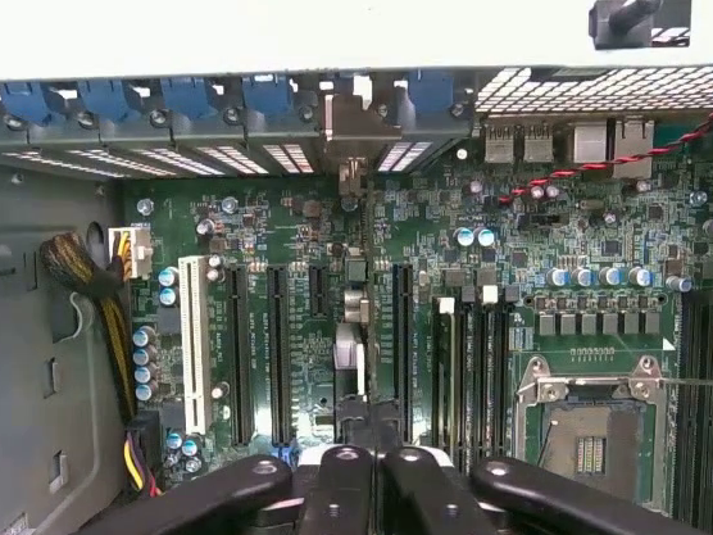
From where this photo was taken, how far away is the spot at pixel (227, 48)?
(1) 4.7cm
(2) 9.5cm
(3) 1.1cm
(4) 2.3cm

2

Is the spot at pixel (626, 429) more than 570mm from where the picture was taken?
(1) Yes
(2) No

2

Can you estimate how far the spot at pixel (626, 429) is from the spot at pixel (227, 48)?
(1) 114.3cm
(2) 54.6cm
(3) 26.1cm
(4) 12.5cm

3

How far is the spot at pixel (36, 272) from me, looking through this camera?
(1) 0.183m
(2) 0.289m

1

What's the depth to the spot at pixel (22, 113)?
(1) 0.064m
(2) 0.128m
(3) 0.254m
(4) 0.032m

2

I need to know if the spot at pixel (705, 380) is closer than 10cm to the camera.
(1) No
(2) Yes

1

